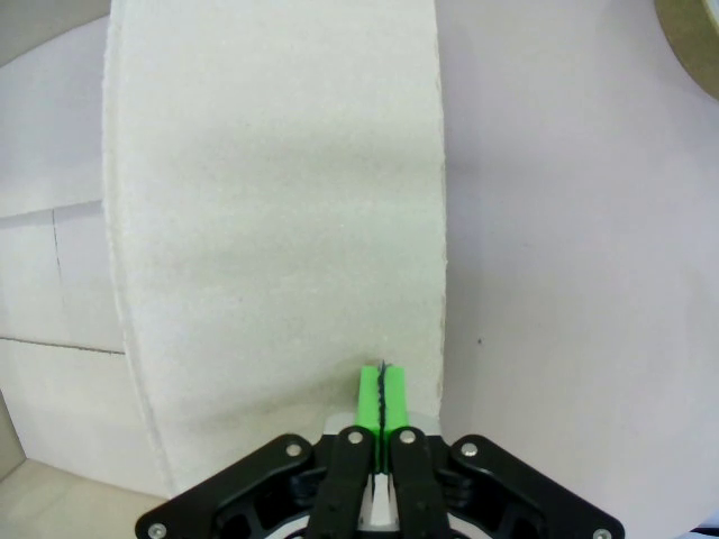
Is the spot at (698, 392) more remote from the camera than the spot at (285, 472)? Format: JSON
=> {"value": true}
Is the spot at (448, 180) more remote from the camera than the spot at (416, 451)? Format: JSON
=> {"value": true}
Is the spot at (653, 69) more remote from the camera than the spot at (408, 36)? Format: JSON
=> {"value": true}
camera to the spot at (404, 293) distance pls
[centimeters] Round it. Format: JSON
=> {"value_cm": 15}
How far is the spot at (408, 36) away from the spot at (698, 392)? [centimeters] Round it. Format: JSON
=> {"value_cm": 31}
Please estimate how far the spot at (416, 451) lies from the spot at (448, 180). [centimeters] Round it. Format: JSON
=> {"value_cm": 14}
